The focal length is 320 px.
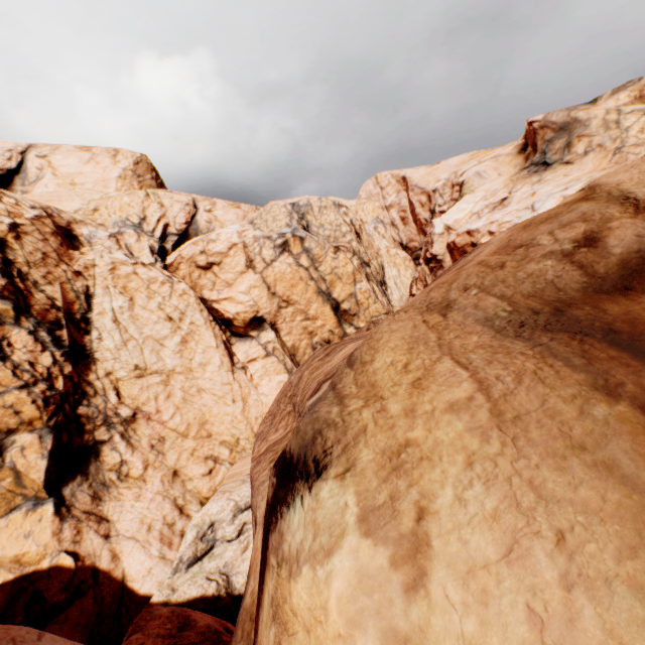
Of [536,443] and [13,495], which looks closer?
[536,443]

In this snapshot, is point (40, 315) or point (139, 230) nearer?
point (40, 315)

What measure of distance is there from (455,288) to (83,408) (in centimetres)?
2086

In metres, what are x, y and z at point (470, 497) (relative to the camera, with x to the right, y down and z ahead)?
(0.83, 0.98, 1.81)

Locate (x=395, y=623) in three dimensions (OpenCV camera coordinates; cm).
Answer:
(35, 143, 153)

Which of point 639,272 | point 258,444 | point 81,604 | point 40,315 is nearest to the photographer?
point 639,272

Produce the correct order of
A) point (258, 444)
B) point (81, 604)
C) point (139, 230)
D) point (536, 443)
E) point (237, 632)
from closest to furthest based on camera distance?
point (536, 443) → point (237, 632) → point (258, 444) → point (81, 604) → point (139, 230)

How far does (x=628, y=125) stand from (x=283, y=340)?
106 feet

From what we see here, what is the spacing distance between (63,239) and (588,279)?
27514mm

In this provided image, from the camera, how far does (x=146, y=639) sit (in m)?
11.3

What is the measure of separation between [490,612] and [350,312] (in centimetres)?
3126

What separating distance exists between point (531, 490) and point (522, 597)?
501 millimetres

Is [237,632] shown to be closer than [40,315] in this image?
Yes

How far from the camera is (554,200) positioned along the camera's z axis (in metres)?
21.8

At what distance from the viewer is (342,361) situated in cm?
722

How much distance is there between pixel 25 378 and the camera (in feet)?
51.3

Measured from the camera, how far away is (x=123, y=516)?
17.1 m

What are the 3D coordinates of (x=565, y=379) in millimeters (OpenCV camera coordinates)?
(1725, 403, 2285)

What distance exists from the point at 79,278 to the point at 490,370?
25.1 meters

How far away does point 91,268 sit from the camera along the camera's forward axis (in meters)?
21.9

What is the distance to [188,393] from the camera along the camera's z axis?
905 inches

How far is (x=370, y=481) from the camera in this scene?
6.86ft

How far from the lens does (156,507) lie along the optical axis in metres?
17.7
